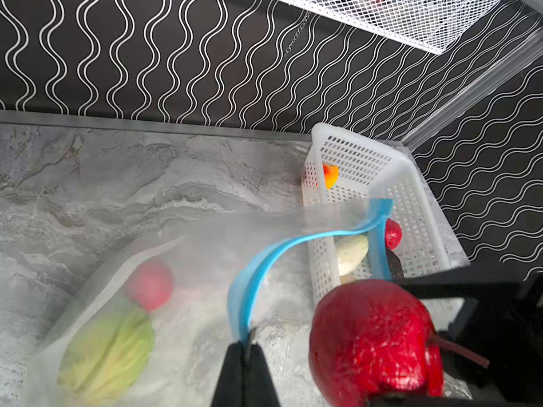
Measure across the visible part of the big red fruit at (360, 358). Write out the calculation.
Physical size: about 5.3 cm
Edge pixels: (316, 384), (430, 317)
Size in the image = sqrt((430 - 316)^2 + (384 - 317)^2) = 132 px
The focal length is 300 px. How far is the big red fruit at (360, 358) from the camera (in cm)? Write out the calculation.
Distance from the camera = focal length * physical size / size in the image = 300 * 5.3 / 132 = 12.0 cm
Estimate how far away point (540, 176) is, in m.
0.667
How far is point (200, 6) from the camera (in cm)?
41.2
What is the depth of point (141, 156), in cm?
48.6
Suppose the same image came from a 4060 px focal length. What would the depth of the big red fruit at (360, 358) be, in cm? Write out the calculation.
Distance from the camera = focal length * physical size / size in the image = 4060 * 5.3 / 132 = 163.0 cm
